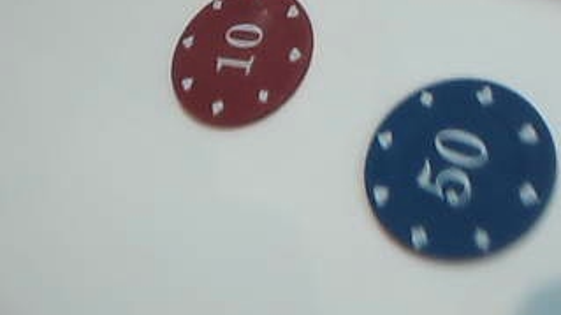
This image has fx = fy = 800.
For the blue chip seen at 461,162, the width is 38 mm.
